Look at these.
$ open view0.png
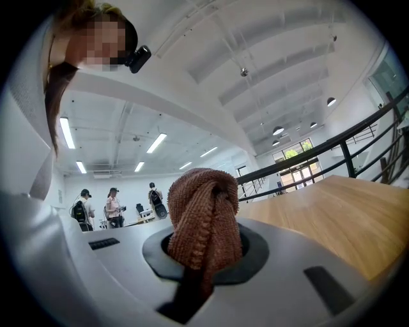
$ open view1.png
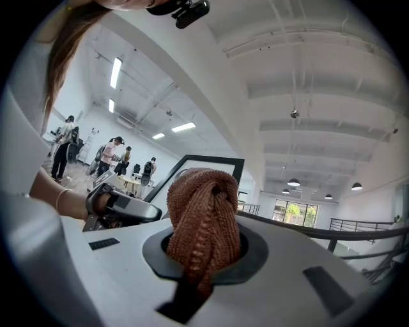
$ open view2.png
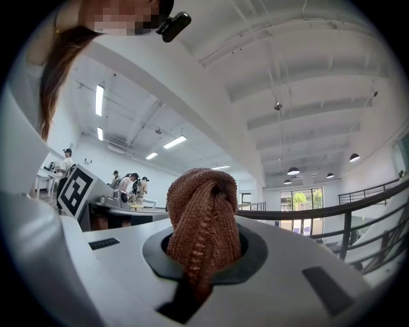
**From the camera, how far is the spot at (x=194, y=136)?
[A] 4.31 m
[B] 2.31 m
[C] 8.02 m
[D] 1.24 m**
A

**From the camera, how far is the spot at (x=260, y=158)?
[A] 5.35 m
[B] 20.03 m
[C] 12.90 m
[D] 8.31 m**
A

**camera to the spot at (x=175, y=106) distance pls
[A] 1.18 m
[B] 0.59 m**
A

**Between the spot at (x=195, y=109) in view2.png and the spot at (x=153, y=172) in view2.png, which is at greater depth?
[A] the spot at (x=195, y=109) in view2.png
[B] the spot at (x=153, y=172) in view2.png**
B

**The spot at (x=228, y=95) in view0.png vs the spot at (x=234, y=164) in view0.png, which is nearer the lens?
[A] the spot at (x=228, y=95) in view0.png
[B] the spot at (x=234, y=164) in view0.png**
A

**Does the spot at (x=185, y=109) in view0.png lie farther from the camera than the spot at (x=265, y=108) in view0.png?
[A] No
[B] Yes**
A

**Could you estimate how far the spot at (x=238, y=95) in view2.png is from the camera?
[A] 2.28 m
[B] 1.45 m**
A

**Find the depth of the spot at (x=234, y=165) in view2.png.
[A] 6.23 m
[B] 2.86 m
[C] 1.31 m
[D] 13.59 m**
A

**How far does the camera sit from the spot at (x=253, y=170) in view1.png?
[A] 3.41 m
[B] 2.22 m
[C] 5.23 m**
A

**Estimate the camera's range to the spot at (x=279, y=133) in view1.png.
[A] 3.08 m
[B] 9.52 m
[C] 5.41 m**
A

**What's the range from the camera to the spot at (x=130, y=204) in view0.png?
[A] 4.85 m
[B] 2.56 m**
A

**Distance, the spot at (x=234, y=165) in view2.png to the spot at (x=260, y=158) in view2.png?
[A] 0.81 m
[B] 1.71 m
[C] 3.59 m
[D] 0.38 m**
B

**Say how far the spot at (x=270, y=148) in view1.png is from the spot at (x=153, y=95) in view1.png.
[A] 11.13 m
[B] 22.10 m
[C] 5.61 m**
C

